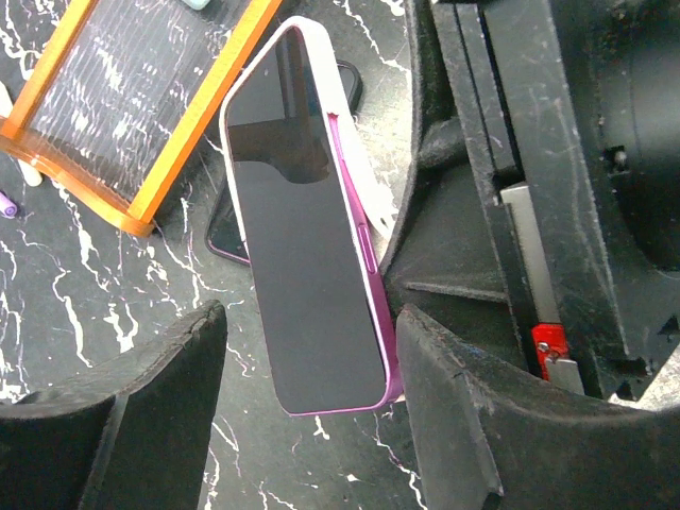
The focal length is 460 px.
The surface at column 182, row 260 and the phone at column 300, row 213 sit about nineteen centimetres from each other.
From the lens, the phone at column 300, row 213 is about eighteen centimetres away.
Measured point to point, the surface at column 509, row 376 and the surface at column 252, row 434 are twenty-five centimetres apart.
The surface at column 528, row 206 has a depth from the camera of nine centimetres.
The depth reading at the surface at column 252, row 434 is thirty centimetres.
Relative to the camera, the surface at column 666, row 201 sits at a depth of eight centimetres.
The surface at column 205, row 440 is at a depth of twelve centimetres.
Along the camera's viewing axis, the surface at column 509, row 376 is nine centimetres out.
